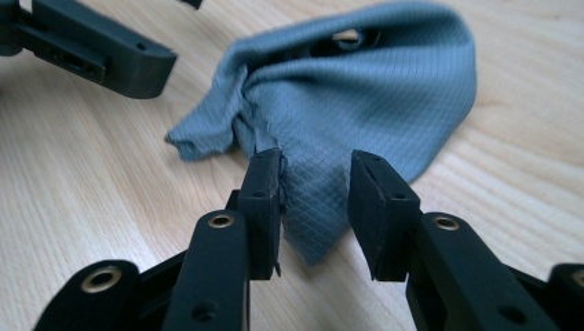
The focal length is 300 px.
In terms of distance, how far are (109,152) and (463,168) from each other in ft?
0.560

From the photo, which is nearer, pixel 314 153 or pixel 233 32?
pixel 314 153

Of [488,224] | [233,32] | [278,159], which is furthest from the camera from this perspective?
[233,32]

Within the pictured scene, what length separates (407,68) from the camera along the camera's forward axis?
0.128 meters

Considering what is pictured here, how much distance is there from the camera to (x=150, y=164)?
0.477 feet

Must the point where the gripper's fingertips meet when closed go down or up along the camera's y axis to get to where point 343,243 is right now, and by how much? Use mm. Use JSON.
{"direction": "down", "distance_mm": 22}

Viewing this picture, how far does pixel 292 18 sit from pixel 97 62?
146 mm

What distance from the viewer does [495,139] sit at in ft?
0.466

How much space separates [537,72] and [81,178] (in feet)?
0.809

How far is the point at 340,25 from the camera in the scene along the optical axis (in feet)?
0.452

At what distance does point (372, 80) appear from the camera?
0.122 m

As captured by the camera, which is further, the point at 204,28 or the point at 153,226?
the point at 204,28

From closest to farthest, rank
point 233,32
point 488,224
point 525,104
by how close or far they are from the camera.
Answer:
1. point 488,224
2. point 525,104
3. point 233,32

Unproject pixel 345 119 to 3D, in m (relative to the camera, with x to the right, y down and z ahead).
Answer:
(0.023, -0.020, 0.127)

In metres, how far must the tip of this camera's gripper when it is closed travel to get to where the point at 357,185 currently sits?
0.024

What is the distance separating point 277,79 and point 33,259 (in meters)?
0.125

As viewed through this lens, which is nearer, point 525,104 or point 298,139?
point 298,139

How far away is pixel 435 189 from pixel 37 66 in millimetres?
248

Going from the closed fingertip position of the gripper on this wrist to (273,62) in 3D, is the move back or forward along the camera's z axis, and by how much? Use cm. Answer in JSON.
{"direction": "forward", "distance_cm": 3.2}

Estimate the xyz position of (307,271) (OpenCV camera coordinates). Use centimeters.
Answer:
(0.6, 4.0, 11.4)

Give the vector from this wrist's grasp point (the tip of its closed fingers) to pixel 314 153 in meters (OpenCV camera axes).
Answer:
(-0.001, -0.011, -0.007)

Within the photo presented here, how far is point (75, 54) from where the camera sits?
94 millimetres

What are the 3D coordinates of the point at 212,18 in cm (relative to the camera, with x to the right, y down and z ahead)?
(-5.6, -10.5, 21.4)

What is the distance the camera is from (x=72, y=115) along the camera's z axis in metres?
0.167

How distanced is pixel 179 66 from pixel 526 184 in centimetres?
19.3

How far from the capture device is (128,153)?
5.89 inches

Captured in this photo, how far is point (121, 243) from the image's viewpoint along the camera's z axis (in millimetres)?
124
